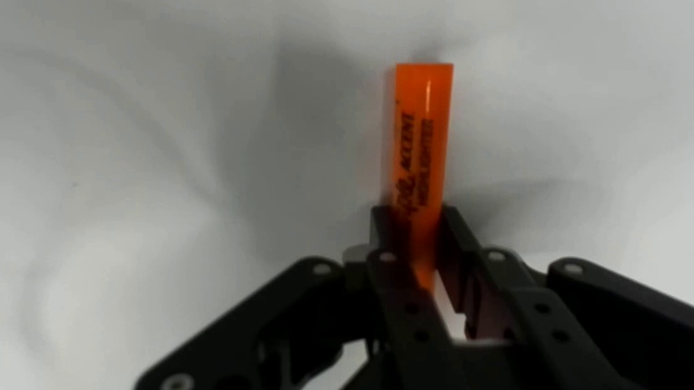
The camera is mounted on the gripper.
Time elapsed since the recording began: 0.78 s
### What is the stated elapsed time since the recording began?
0.78 s

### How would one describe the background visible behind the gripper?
A plain, whitish surface with soft shadows

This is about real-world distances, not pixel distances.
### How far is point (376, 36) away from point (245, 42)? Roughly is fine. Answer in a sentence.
The vector from point (376, 36) to point (245, 42) has a length of 0.04 metres.

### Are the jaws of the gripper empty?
No, they are not.

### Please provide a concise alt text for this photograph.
A black robotic gripper holds an orange highlighter above a plain white background.

